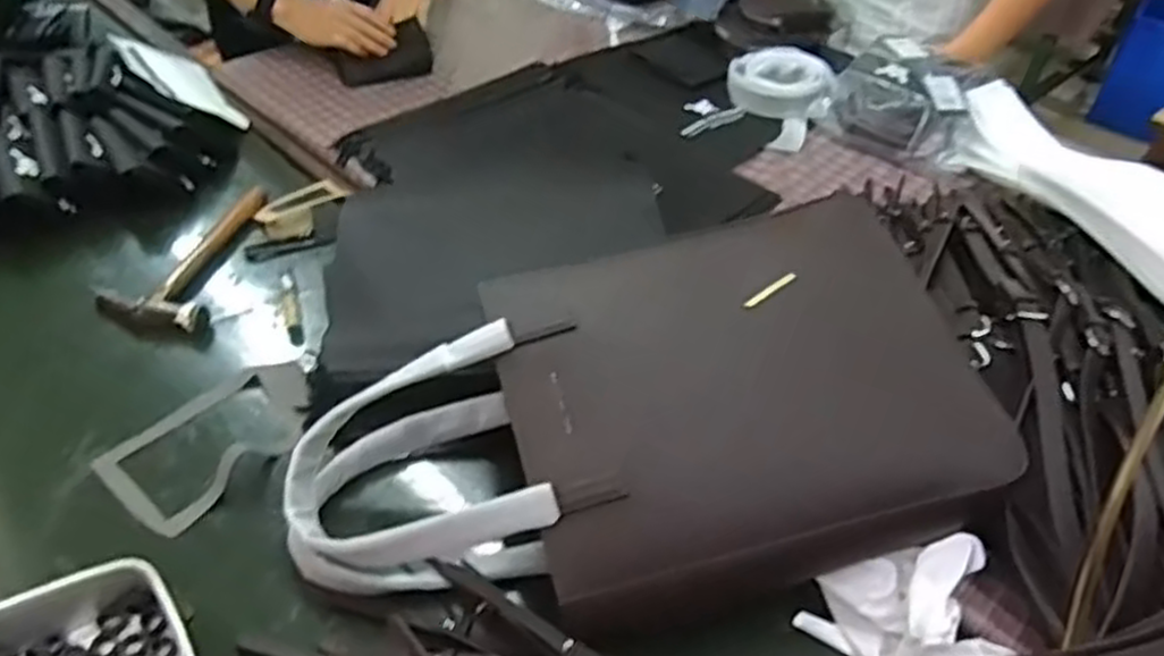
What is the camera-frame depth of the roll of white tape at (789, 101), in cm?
117.2
